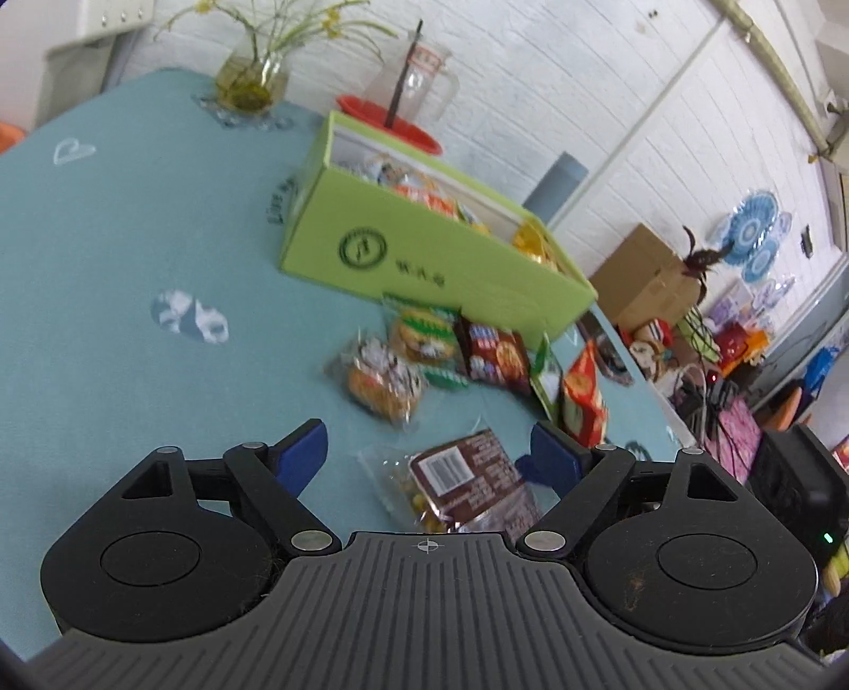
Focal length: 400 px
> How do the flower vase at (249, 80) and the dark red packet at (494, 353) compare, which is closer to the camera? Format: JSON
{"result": "dark red packet"}
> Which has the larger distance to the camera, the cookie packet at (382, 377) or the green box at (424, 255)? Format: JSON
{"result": "green box"}
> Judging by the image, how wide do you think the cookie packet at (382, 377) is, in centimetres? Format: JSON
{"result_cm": 4.7}
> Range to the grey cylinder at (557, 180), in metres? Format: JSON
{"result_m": 0.628}
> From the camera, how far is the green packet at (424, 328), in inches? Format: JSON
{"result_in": 11.6}
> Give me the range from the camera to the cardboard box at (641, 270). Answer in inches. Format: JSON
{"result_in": 35.0}
